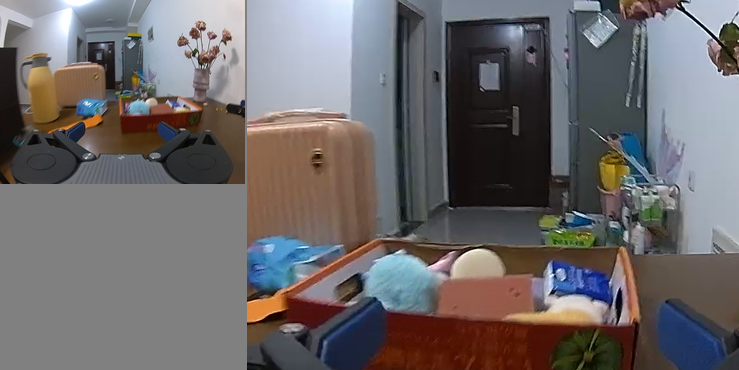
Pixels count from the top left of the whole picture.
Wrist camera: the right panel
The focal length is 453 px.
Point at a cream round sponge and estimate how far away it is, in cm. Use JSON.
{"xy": [477, 263], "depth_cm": 52.6}
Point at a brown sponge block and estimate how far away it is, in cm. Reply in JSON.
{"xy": [485, 297], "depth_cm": 46.0}
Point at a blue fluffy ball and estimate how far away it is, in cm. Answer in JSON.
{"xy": [401, 284], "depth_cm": 46.5}
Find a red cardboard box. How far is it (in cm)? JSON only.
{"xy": [491, 348], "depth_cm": 35.6}
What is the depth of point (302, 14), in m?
2.75
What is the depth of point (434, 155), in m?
4.74
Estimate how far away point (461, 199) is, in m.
5.10
